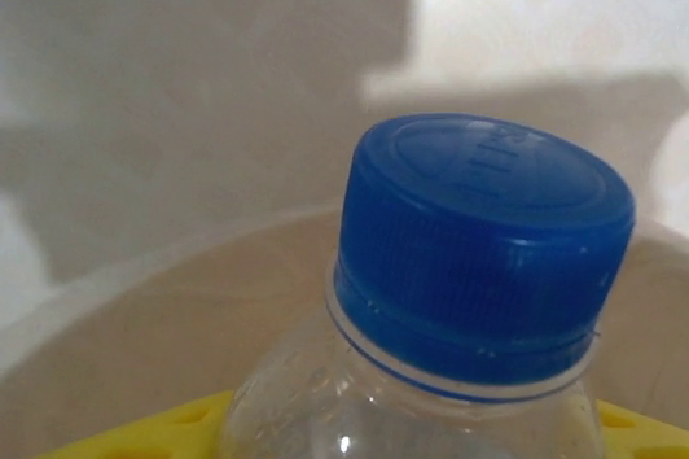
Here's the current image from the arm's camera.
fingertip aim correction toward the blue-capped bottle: right by 0.2 in, up by 0.8 in
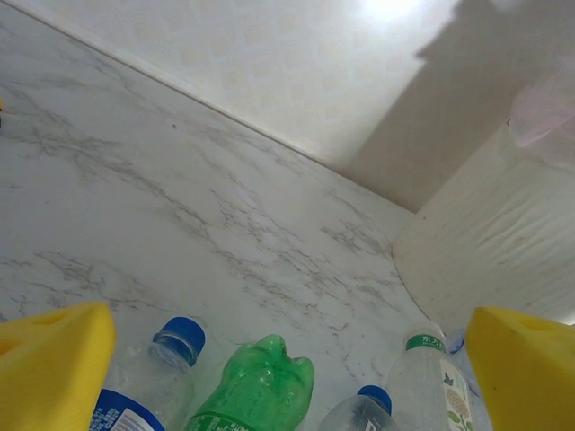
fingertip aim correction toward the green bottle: left by 0.6 in, down by 5.0 in
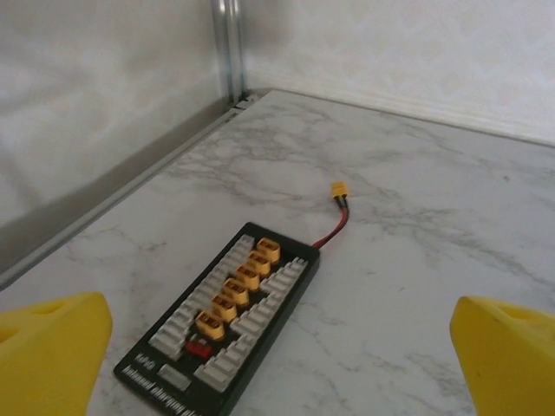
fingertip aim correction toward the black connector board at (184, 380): left by 2.1 in, down by 4.1 in
